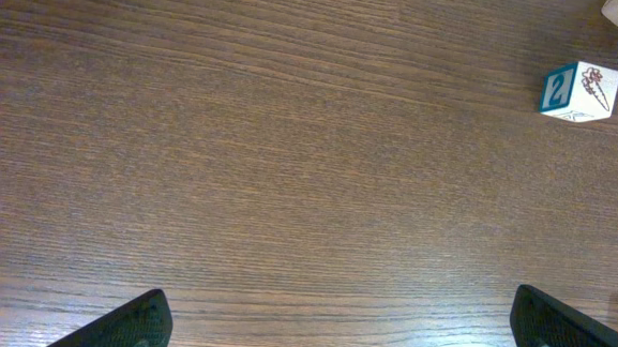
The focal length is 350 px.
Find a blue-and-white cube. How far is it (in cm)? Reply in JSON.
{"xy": [582, 85], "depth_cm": 21.8}
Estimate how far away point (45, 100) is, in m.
0.210
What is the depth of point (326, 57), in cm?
22.9
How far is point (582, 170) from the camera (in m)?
0.254
